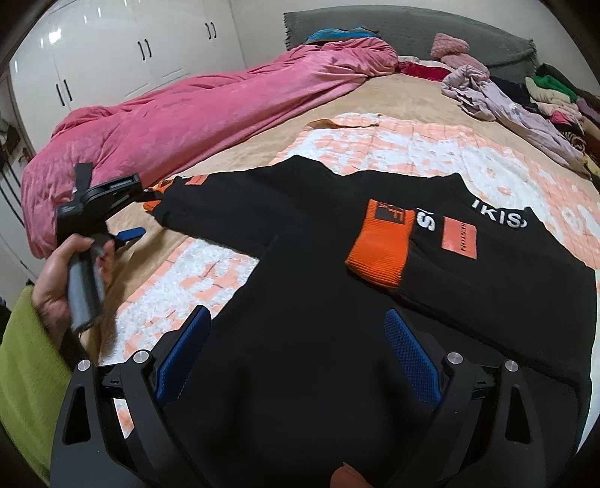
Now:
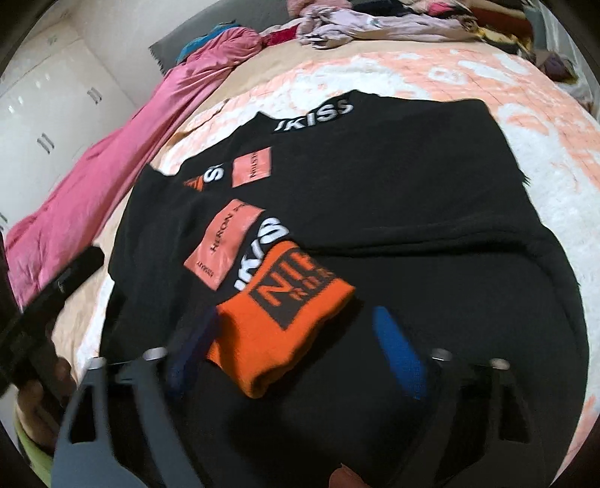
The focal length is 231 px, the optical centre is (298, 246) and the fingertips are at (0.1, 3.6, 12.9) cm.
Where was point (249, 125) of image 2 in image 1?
[450, 183]
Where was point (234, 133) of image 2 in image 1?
[433, 180]
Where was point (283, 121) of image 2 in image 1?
[477, 200]
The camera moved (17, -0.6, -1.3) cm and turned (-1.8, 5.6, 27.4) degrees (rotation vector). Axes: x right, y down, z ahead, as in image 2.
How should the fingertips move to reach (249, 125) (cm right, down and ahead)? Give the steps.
In image 1: (450, 183)
Lens distortion: too large to triangulate
Depth ≈ 26.3 cm
Right of the camera ≈ -6.2 cm
Down from the camera ≈ -15.5 cm
Offset = (right, down, depth) - fingertips = (-6.2, -15.5, 26.3) - (0.1, 3.6, 12.9) = (-6.3, -19.1, 13.4) cm
Between the fingers? no
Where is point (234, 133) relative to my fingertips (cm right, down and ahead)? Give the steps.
In image 1: (433, 180)
Lens distortion: too large to triangulate
Depth ≈ 26.8 cm
Right of the camera ≈ -8.4 cm
Down from the camera ≈ -14.7 cm
Offset = (right, down, depth) - fingertips = (-8.4, -14.7, 26.8) - (0.1, 3.6, 12.9) = (-8.5, -18.3, 13.9) cm
Between the fingers? no
